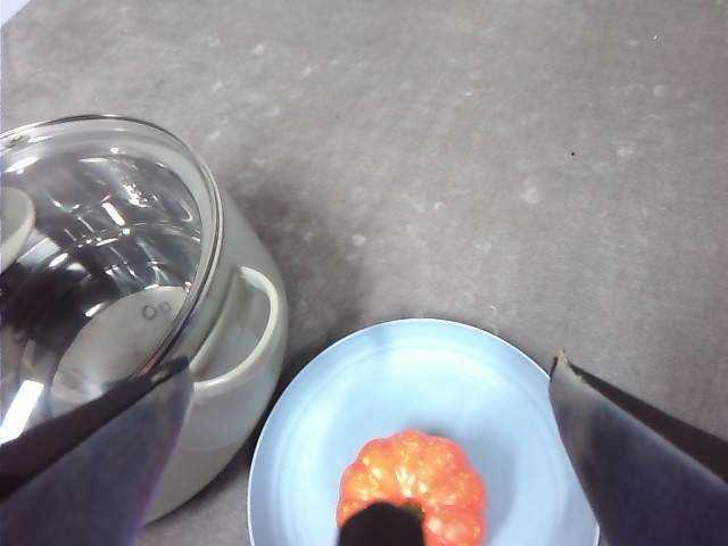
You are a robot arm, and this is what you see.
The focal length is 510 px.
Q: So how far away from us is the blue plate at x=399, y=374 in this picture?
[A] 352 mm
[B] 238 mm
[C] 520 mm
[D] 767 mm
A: [A]
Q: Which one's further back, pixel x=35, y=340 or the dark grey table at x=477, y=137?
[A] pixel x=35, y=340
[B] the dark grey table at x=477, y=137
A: [B]
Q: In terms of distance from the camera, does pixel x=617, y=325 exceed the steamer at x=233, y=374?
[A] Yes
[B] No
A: [A]
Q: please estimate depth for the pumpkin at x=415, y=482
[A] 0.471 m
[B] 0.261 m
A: [B]
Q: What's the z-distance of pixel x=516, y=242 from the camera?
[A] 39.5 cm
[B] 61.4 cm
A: [A]
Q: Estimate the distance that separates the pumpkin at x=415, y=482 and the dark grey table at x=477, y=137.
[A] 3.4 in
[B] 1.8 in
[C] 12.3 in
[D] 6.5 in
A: [C]
